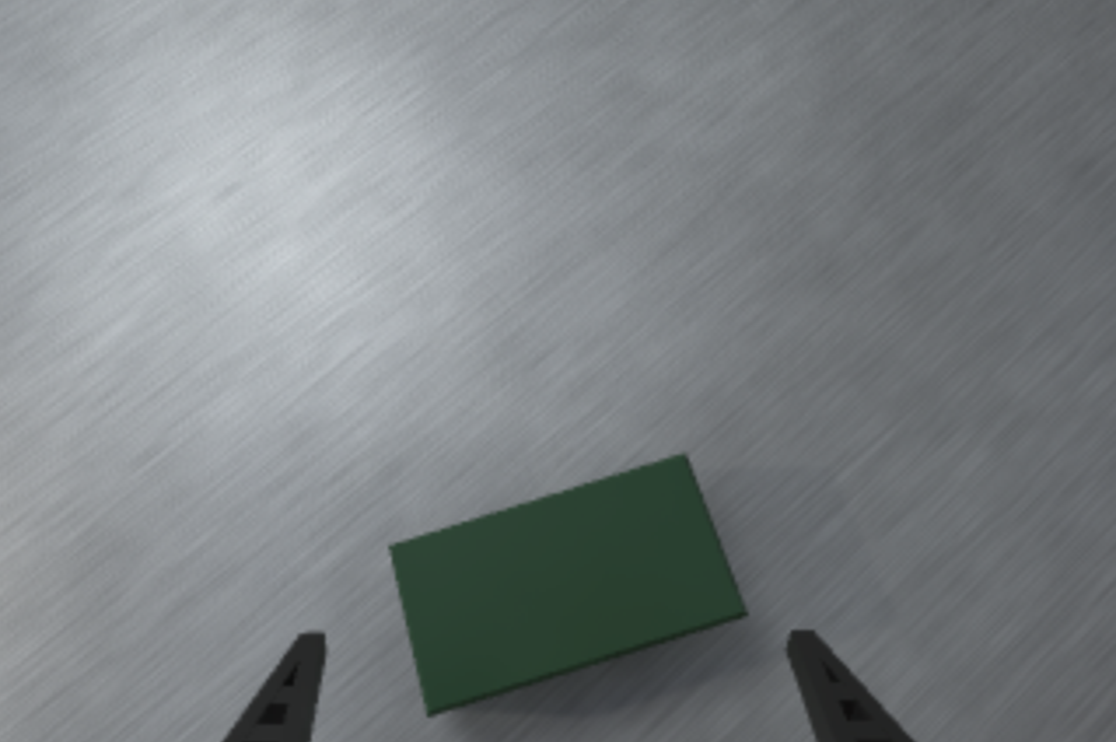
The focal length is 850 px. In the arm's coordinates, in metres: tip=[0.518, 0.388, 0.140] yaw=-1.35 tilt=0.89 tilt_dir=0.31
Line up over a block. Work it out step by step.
Block: pixel (561, 582)
Where the gripper would land if it went straight down: (569, 640)
Offset right in the picture ~ -0.001 m
Offset up in the picture ~ 0.013 m
Picture right, in the arm's axes = (cos(yaw), sin(yaw)) = (cos(-1.35), sin(-1.35)) = (0.219, -0.976)
Picture up, in the arm's axes = (-sin(yaw), cos(yaw)) = (0.976, 0.219)
Move = offset right * picture right + offset up * picture up = -0.001 * (0.219, -0.976) + 0.013 * (0.976, 0.219) = (0.012, 0.004) m
New position = tip + move = (0.518, 0.388) + (0.012, 0.004) = (0.530, 0.392) m
Distance to move = sqrt(0.012**2 + 0.004**2) = 0.013 m
Lined up already (within 0.02 m)? 0.013 < 0.02, so yes
